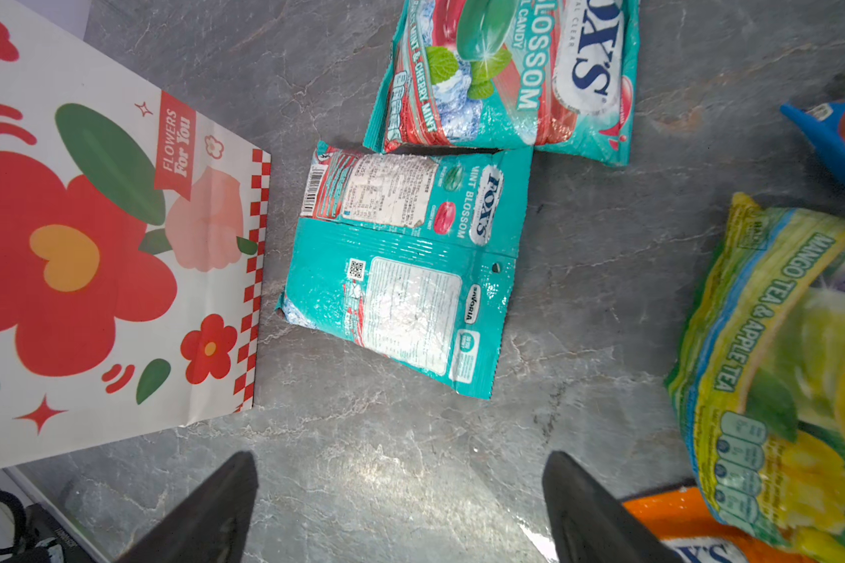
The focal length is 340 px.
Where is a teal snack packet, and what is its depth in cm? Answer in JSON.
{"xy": [511, 69], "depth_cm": 17.9}
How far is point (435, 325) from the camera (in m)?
0.195
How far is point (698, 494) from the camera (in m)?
0.149
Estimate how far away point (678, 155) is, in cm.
17.0
